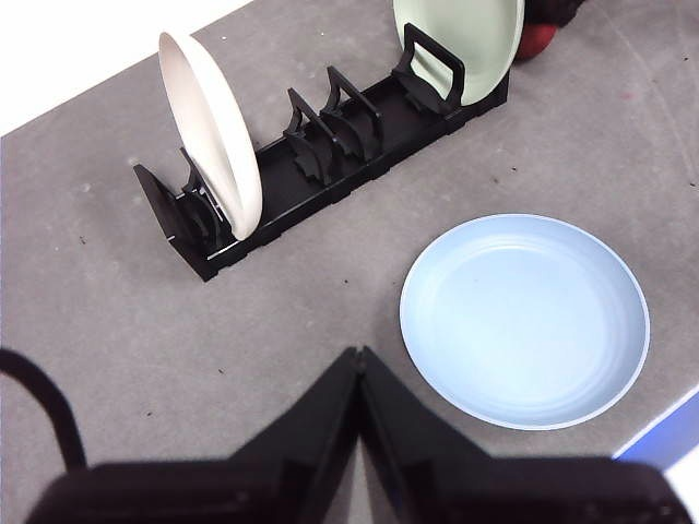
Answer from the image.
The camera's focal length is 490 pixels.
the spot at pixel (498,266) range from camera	46.2 centimeters.
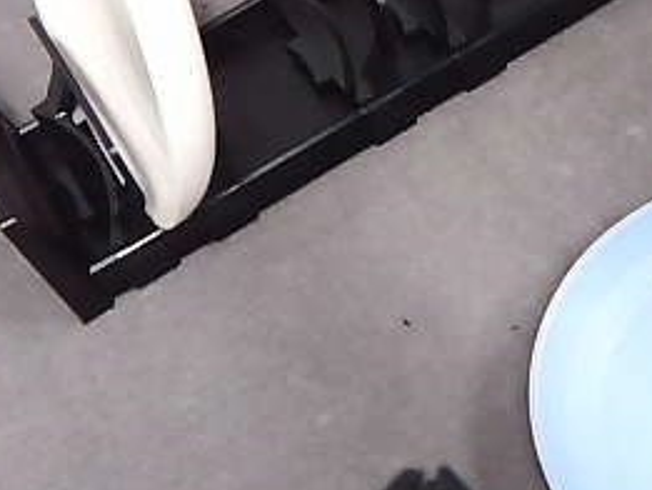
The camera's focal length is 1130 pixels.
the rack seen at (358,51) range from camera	55.4 centimeters.
